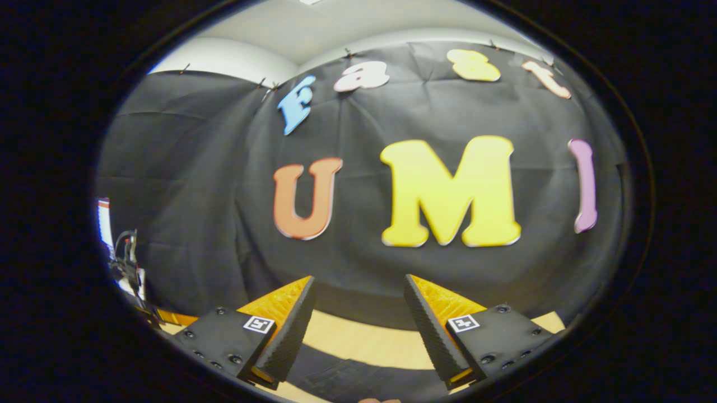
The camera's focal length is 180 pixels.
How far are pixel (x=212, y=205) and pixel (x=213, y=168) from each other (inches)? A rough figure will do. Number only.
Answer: 9
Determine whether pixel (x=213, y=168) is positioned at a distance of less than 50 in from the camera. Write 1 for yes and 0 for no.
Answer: 1
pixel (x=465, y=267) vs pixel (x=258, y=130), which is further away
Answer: pixel (x=258, y=130)
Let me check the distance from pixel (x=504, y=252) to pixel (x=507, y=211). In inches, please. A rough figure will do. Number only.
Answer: 5
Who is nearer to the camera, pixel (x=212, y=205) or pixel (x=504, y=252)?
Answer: pixel (x=504, y=252)
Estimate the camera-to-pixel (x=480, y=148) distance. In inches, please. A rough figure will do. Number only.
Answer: 16
